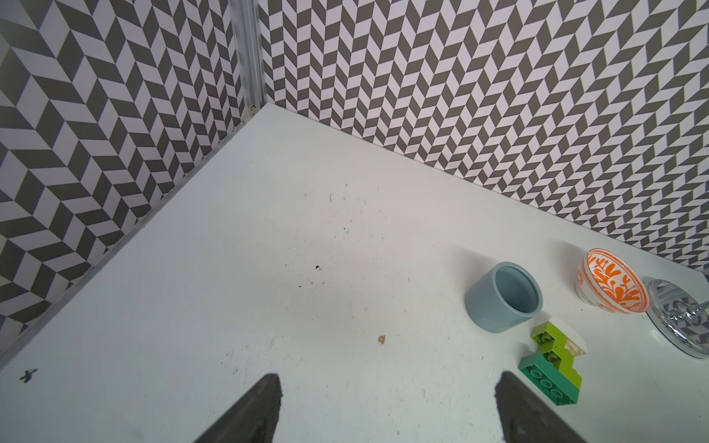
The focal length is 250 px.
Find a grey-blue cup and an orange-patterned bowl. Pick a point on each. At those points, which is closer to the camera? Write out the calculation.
Grey-blue cup: pixel (503, 300), depth ≈ 31.6 cm
Orange-patterned bowl: pixel (611, 283), depth ≈ 46.1 cm
Comparison: 31.6 < 46.1
Closer to the camera: grey-blue cup
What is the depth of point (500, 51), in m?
0.413
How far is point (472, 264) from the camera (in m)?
0.436
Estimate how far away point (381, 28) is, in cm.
42.0
